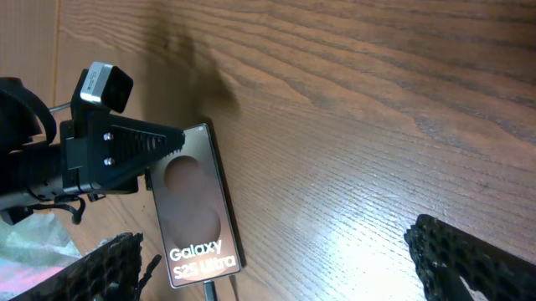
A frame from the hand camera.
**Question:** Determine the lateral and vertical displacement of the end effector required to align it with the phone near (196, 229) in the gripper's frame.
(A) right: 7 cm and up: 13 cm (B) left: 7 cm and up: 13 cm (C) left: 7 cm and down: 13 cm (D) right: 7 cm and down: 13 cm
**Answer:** C

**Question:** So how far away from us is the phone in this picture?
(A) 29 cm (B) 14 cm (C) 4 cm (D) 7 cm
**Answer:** A

